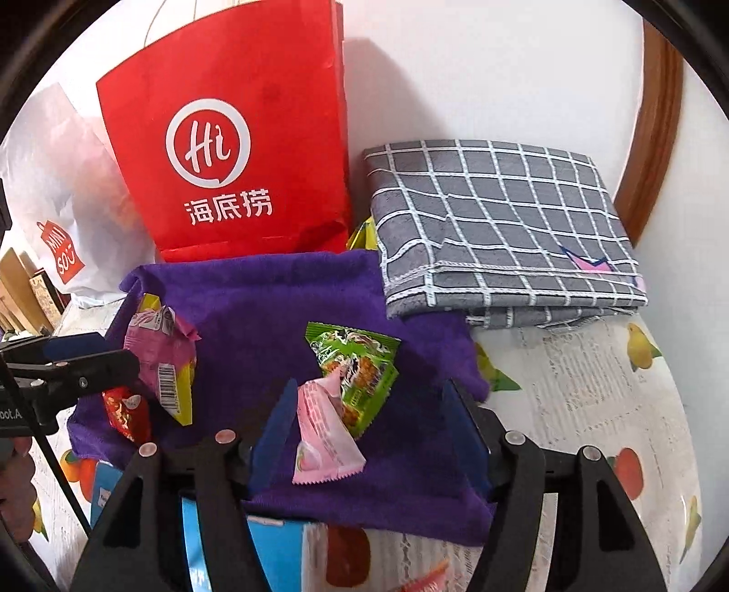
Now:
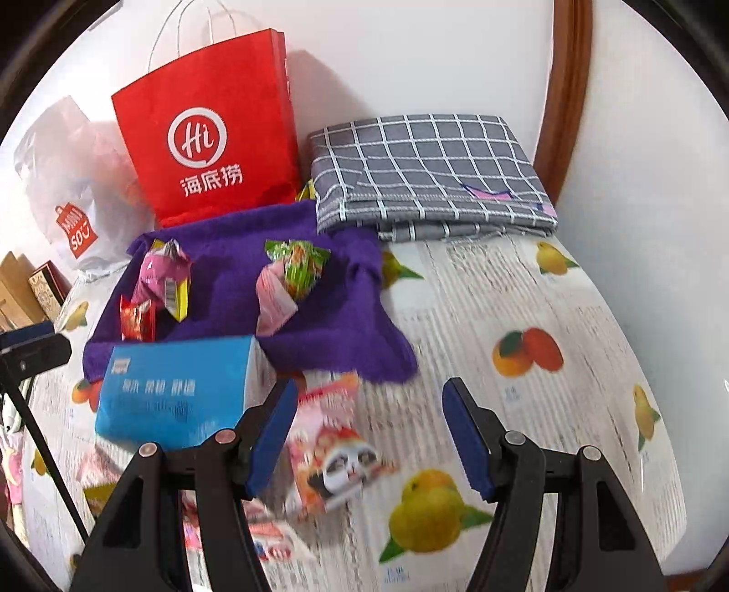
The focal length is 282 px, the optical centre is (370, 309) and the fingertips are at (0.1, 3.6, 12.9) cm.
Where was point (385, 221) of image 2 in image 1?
[485, 306]
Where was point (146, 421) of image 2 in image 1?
out of view
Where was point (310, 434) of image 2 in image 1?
out of view
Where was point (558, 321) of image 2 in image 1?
[645, 436]
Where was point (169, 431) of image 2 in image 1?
out of view
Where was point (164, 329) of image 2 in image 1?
[163, 425]
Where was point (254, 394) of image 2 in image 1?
out of view
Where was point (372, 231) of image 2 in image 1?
[461, 316]
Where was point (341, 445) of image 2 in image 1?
out of view
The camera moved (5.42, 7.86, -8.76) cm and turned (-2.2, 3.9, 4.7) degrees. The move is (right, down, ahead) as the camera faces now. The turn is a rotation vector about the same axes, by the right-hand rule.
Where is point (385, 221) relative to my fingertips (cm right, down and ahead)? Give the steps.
Match in image 1: (485, 306)
Lens distortion: small
Without the rotation = (485, 306) rotated by (2.2, -3.9, -4.7) degrees = (462, 287)
Disparity in x = 462 − 385 = 77 px
Pixels from centre = 462 − 370 = 92 px
Depth = (focal length × move right − pixels from centre × move ahead) / disparity = (282 × 5.42 − 92 × (-8.76)) / 77 = (1528.44 − (-805.92)) / 77 = 2334.36 / 77 = 30.3 cm
Right of the camera ≈ 1.7 cm
Down from the camera ≈ -9.9 cm
Offset = (right, down, depth) − fingertips = (1.7, -9.9, 30.3) − (0.1, 3.6, 12.9) = (1.6, -13.5, 17.4) cm
Would closing now pinch that exact spot? no
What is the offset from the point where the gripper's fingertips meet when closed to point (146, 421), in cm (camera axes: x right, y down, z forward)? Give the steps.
Match in image 1: out of view, so can't triangulate
Depth ≈ 13.6 cm
Right of the camera ≈ -15.4 cm
Down from the camera ≈ 7.7 cm
Offset = (right, down, depth) − fingertips = (-15.4, 7.7, 13.6) − (0.1, 3.6, 12.9) = (-15.5, 4.1, 0.7) cm
Would closing now pinch that exact spot? no
